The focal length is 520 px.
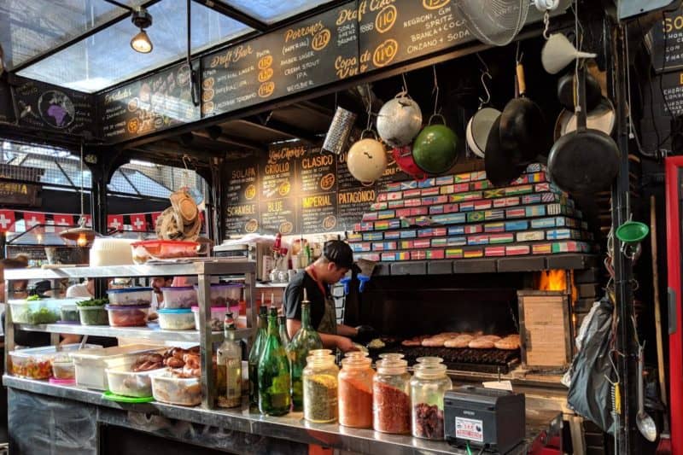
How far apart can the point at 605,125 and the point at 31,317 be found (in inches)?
130

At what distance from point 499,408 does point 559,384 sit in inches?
70.3

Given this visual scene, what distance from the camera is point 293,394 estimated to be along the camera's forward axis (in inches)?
83.3

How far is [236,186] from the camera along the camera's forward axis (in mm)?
5891

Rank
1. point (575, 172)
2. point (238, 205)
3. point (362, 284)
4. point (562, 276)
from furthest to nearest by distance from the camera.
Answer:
point (238, 205), point (362, 284), point (562, 276), point (575, 172)

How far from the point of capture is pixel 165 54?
14.0ft

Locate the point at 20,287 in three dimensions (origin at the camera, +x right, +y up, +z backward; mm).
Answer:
(-2081, -387, -3373)

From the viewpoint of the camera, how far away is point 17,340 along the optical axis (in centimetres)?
339

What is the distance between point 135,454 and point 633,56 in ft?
11.1

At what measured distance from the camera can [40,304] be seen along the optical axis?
10.3ft

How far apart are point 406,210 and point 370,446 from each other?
2423mm

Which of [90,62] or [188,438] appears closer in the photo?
[188,438]

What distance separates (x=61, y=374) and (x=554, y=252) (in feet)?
9.87

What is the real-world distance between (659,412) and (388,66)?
8.80 ft

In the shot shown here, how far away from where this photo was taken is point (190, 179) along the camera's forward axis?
9.03 m

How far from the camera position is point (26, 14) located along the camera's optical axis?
369cm

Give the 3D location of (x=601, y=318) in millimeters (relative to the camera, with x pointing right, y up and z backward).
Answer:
(1214, -427, -2434)

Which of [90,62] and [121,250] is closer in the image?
[121,250]

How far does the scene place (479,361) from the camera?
3.37 metres

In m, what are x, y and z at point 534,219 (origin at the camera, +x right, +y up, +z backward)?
(1.28, 0.05, -3.46)

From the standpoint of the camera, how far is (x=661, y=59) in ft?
12.3

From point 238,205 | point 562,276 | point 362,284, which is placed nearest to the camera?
point 562,276

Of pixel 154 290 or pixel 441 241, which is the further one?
pixel 441 241
